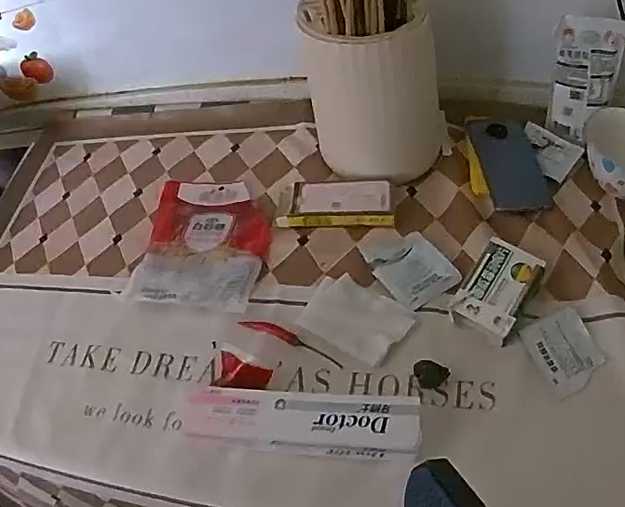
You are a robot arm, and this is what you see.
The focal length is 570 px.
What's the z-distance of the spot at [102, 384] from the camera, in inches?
21.3
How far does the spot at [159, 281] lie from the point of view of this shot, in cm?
61.2
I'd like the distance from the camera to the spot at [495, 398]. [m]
0.490
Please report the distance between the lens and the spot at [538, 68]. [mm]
663
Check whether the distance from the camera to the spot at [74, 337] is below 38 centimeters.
no
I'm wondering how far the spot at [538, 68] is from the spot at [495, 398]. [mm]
410
